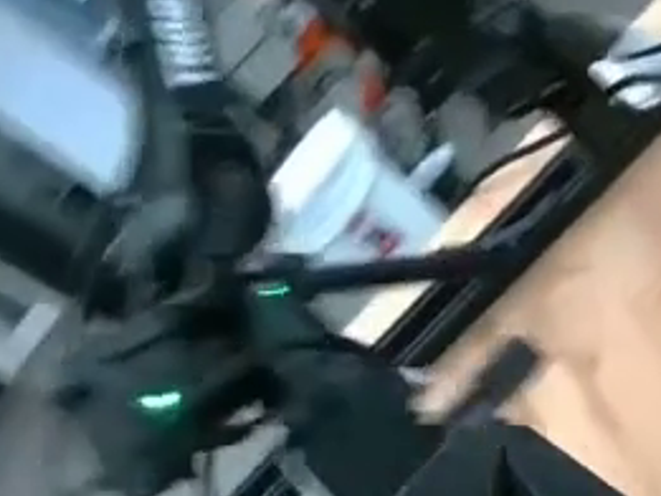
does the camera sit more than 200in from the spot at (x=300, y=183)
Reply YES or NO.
NO
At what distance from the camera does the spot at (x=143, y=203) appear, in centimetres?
About 41.8cm
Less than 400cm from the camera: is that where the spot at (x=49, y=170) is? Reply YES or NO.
NO
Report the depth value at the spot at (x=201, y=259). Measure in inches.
About 15.4in
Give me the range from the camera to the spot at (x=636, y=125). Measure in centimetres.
About 63.8cm
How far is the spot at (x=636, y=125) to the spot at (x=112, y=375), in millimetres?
About 462mm
